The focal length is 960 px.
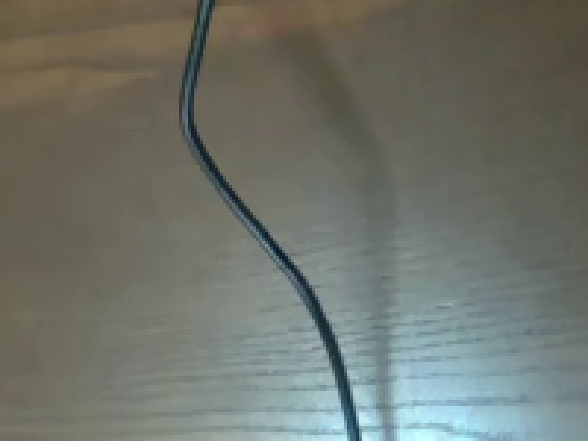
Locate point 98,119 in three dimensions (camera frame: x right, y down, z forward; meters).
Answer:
(-0.088, -0.046, 0.420)

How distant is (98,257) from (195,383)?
7.2cm

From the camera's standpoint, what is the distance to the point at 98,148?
42.2cm

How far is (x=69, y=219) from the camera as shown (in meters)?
0.432

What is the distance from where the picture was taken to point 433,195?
389 millimetres

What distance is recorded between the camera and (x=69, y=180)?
42.9cm

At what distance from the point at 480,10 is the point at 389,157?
67 millimetres

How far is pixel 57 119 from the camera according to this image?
0.425m

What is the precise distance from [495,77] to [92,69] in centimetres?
17.2

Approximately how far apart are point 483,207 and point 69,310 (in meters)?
0.193

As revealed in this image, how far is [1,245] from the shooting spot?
17.47 inches

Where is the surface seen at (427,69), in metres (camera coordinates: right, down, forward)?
(0.051, -0.060, 0.380)

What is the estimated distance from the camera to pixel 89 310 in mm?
437

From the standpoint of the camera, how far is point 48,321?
0.444 m

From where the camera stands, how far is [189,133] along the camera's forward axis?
16.10 inches

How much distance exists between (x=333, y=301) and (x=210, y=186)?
0.235ft

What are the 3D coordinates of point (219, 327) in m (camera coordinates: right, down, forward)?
(-0.034, 0.047, 0.422)

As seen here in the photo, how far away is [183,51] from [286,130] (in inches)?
2.22
